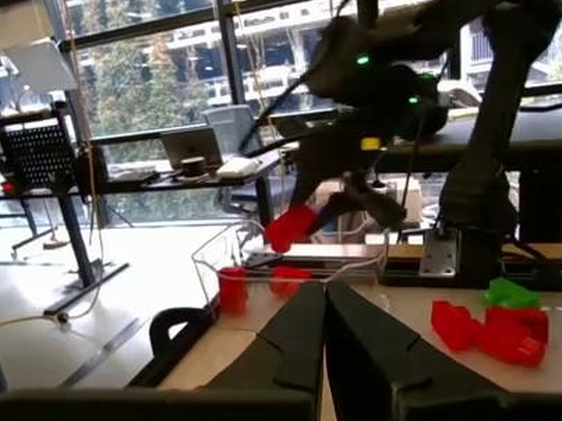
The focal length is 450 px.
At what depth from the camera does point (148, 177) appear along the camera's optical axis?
2243mm

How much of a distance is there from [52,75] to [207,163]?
194.8cm

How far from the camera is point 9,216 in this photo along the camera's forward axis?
4.208m

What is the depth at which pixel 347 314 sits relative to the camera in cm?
8.5

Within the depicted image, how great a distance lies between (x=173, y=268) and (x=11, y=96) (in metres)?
2.001

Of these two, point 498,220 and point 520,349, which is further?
point 498,220

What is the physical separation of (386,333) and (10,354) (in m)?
2.710

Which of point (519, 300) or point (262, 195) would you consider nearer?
point (519, 300)

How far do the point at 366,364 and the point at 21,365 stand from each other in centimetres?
255.7

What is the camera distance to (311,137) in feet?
1.620

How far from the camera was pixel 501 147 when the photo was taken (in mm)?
614

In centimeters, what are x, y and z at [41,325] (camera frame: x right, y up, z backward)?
(-139.0, -66.6, -254.2)

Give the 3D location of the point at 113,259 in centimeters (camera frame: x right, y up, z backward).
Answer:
(-127.2, -37.7, -338.1)

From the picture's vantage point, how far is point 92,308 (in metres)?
2.649

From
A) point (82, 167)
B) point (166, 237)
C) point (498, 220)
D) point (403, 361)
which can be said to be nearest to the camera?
point (403, 361)

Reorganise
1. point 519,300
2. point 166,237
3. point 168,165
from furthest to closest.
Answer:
point 166,237 → point 168,165 → point 519,300

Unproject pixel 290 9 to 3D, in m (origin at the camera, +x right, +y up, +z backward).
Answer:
(0.065, 1.406, -3.199)

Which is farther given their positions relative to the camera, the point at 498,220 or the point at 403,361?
the point at 498,220

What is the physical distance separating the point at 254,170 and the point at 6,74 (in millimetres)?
2732

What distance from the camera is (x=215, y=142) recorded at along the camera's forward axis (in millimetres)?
2268

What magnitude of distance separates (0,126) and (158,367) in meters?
2.273

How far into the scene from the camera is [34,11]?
3.471m

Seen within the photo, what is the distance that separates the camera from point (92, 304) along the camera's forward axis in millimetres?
2713
